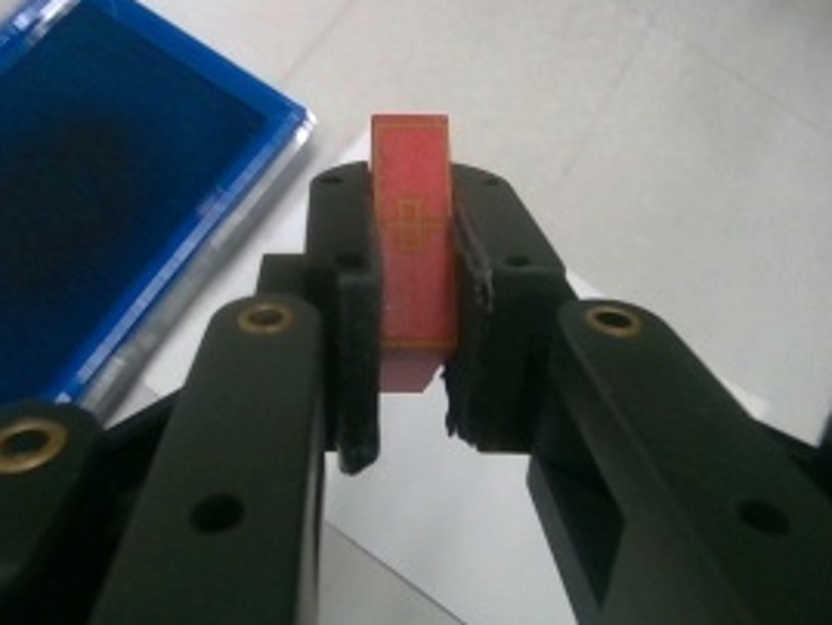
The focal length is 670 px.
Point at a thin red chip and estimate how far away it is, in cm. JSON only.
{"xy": [412, 150], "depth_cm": 10.6}
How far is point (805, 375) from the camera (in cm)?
21.1
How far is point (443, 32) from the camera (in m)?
0.231
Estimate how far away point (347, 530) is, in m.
0.169
